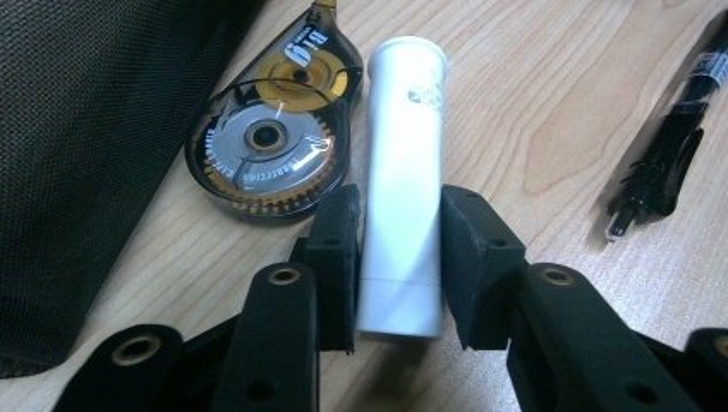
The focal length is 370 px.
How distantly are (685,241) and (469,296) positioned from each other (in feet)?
0.287

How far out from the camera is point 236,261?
4.30 inches

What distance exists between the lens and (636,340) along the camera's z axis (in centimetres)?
5.4

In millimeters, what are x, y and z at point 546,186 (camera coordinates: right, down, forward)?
(61, -6, 122)

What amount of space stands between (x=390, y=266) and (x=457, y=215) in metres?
0.019

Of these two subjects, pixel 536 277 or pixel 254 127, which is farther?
pixel 254 127

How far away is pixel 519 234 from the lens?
4.50 inches

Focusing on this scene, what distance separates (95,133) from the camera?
0.286 feet

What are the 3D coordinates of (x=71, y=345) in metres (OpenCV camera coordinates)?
(-0.077, 0.037, 0.098)

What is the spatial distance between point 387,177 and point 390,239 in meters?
0.015

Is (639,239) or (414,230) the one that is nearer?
(414,230)

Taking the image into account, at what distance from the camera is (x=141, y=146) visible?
105mm

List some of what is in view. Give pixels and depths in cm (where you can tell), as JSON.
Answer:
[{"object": "clear correction tape dispenser", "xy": [270, 143]}, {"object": "white tube", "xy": [400, 181], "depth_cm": 8.8}]

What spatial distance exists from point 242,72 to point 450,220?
0.084 metres

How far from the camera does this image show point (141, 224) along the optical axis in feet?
0.377

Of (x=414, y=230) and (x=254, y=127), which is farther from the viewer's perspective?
(x=254, y=127)

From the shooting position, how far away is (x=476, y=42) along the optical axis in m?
0.153

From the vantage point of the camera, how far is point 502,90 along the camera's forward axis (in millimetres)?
141
